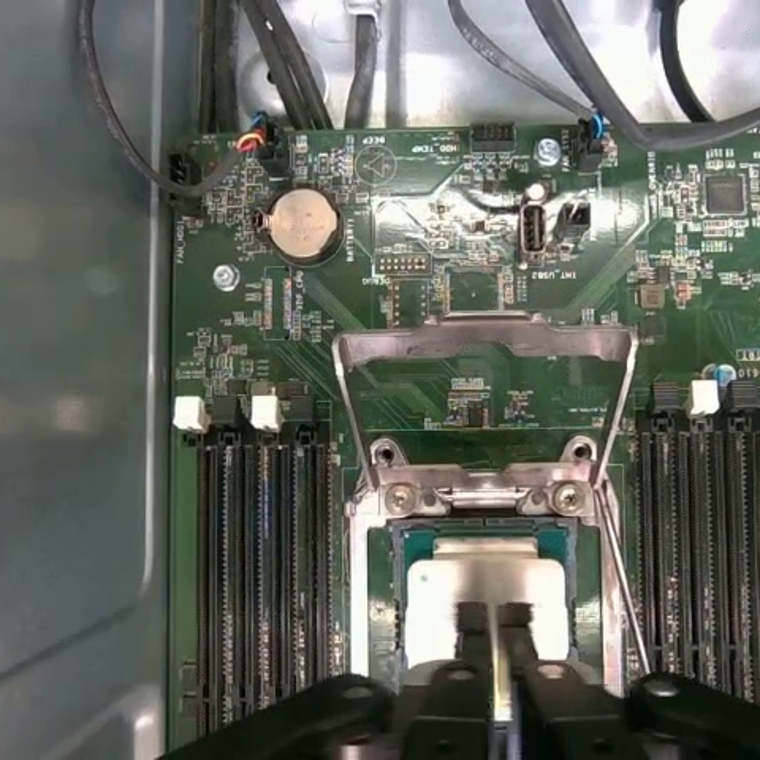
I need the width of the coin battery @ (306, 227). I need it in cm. The span of the coin battery @ (306, 227) from edge to edge is 2.3 cm.
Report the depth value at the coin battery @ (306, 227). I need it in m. The range from the camera to the coin battery @ (306, 227) is 0.178 m.
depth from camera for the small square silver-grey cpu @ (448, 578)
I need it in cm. From where the picture was taken, the small square silver-grey cpu @ (448, 578) is about 16.9 cm away.
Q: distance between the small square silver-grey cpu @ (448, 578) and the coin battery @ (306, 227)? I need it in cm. Going straight from the small square silver-grey cpu @ (448, 578) to the coin battery @ (306, 227) covers 10.5 cm.
